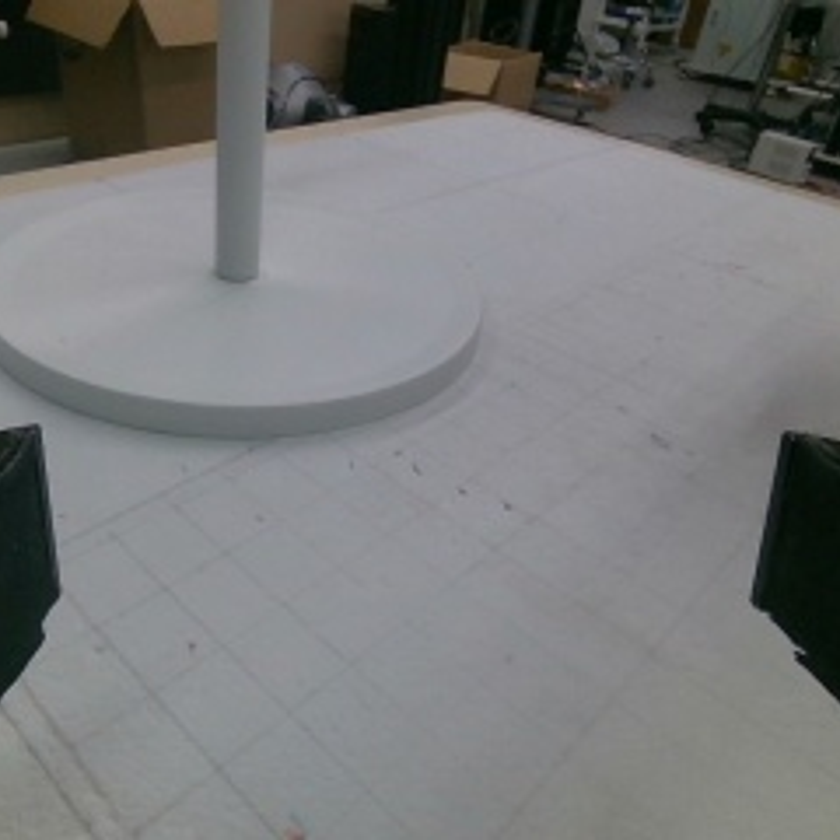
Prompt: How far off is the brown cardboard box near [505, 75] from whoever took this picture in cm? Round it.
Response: Roughly 261 cm

